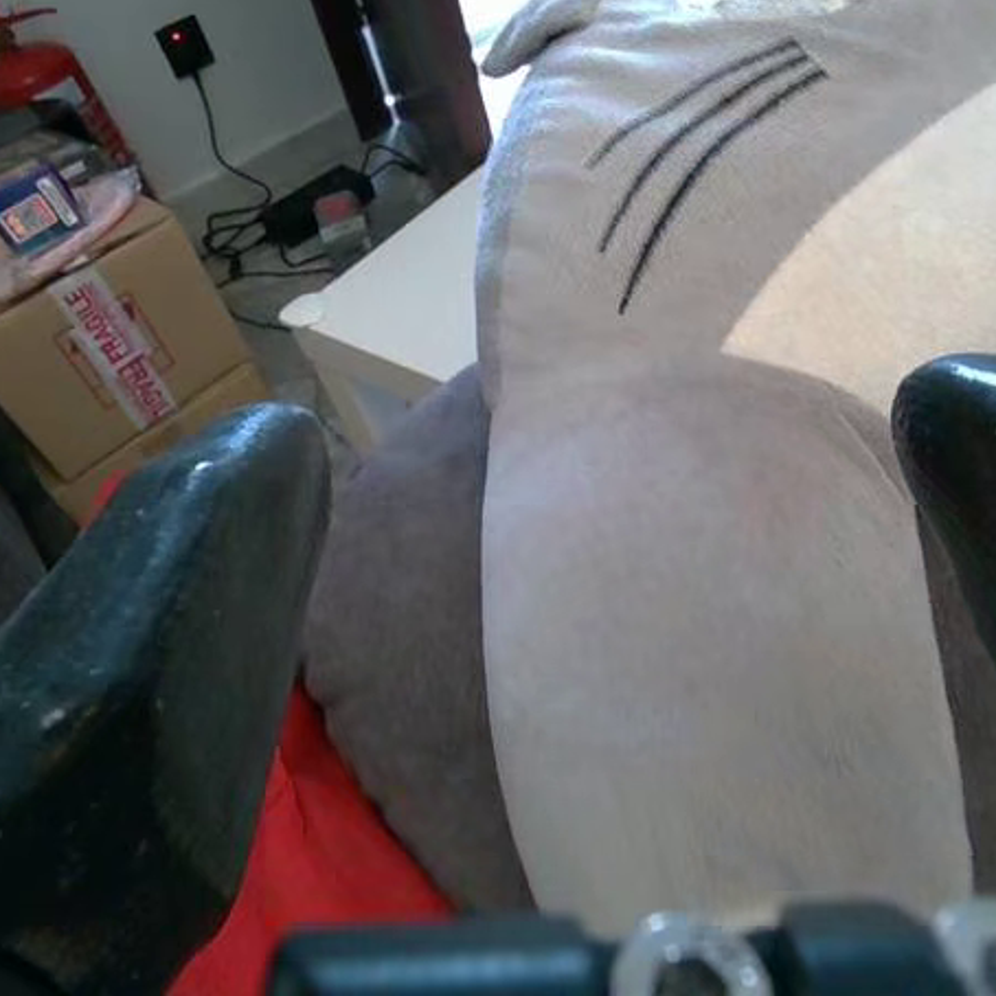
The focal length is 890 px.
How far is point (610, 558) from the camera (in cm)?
21.2
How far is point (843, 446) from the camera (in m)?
0.222
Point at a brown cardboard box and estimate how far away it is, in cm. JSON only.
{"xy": [99, 354], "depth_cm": 89.0}
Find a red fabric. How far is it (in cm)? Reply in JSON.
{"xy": [330, 865], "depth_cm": 27.9}
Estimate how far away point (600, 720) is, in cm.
19.2
